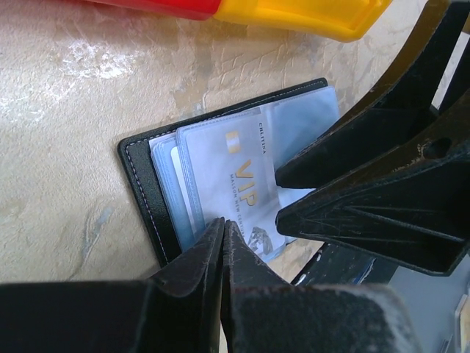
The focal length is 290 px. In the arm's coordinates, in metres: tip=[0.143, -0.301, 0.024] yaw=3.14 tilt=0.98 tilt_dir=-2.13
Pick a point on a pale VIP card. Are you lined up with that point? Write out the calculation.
Pale VIP card: pixel (230, 151)
Where the gripper would land, going straight down: (223, 226)
Offset right in the picture ≈ 0.007 m
Offset up in the picture ≈ 0.038 m
Picture right, in the arm's axes = (cos(yaw), sin(yaw)) = (cos(3.14), sin(3.14)) = (-1.000, 0.002)
Picture up, in the arm's axes = (-sin(yaw), cos(yaw)) = (-0.002, -1.000)
Move = offset right × picture right + offset up × picture up = 0.007 × (-1.000, 0.002) + 0.038 × (-0.002, -1.000) = (-0.007, -0.038) m
Goal = tip + move = (0.143, -0.301) + (-0.007, -0.038) = (0.136, -0.339) m
Length of the move = √((-0.007)² + (-0.038)²) = 0.039 m
Lined up (within 0.02 m)? 0.039 ≥ 0.02, so no
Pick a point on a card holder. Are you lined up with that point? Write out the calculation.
Card holder: pixel (133, 148)
Where the gripper would land, going straight down: (223, 226)
Offset right in the picture ≈ -0.043 m
Offset up in the picture ≈ 0.038 m
Picture right, in the arm's axes = (cos(yaw), sin(yaw)) = (cos(3.14), sin(3.14)) = (-1.000, 0.002)
Picture up, in the arm's axes = (-sin(yaw), cos(yaw)) = (-0.002, -1.000)
Move = offset right × picture right + offset up × picture up = -0.043 × (-1.000, 0.002) + 0.038 × (-0.002, -1.000) = (0.043, -0.038) m
Goal = tip + move = (0.143, -0.301) + (0.043, -0.038) = (0.186, -0.339) m
Length of the move = √(0.043² + (-0.038)²) = 0.057 m
Lined up (within 0.02 m)? 0.057 ≥ 0.02, so no
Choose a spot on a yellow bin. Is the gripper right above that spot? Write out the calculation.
Yellow bin: pixel (340, 20)
Where the gripper would land, going straight down: (223, 226)
Offset right in the picture ≈ 0.067 m
Offset up in the picture ≈ 0.116 m
Picture right, in the arm's axes = (cos(yaw), sin(yaw)) = (cos(3.14), sin(3.14)) = (-1.000, 0.002)
Picture up, in the arm's axes = (-sin(yaw), cos(yaw)) = (-0.002, -1.000)
Move = offset right × picture right + offset up × picture up = 0.067 × (-1.000, 0.002) + 0.116 × (-0.002, -1.000) = (-0.067, -0.116) m
Goal = tip + move = (0.143, -0.301) + (-0.067, -0.116) = (0.076, -0.417) m
Length of the move = √((-0.067)² + (-0.116)²) = 0.134 m
Lined up (within 0.02 m)? 0.134 ≥ 0.02, so no
